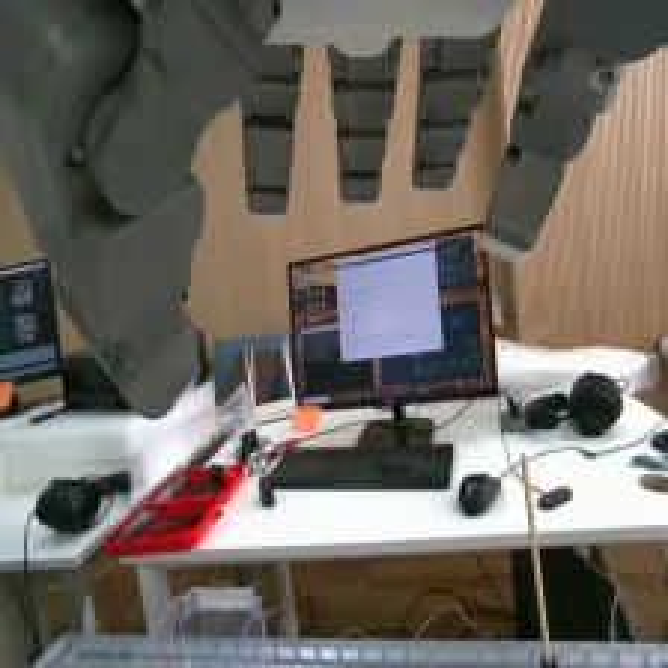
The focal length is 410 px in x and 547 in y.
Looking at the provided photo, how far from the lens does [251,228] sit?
9.672 feet

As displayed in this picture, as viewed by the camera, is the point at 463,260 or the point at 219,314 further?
the point at 219,314

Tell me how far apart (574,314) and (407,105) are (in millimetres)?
1434

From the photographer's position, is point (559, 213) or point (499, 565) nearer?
point (499, 565)

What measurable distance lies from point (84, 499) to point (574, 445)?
43.47 inches

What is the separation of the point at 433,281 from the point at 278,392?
1656mm

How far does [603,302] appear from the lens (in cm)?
234.3

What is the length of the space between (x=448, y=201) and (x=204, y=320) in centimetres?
186.5

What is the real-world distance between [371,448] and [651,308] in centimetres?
215.4

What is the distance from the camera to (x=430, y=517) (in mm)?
753

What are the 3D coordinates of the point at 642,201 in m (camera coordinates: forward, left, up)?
(2.268, -1.705, 0.555)

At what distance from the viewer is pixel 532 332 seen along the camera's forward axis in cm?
204.1

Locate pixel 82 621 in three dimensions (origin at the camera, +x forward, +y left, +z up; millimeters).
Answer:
(873, 552, -470)

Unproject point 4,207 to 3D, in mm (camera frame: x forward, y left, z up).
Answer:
(2986, 2459, 696)

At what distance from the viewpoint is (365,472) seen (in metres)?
0.92

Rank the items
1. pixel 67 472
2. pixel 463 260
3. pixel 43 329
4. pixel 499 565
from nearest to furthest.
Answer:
pixel 463 260 → pixel 67 472 → pixel 43 329 → pixel 499 565

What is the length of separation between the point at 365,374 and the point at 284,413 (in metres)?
0.46

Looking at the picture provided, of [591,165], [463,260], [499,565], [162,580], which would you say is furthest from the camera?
[591,165]

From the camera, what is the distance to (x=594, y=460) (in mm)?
827

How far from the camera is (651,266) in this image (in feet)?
7.50

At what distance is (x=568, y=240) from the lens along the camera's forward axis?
2356 mm

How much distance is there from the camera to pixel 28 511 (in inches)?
42.44

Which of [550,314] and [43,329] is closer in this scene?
[43,329]
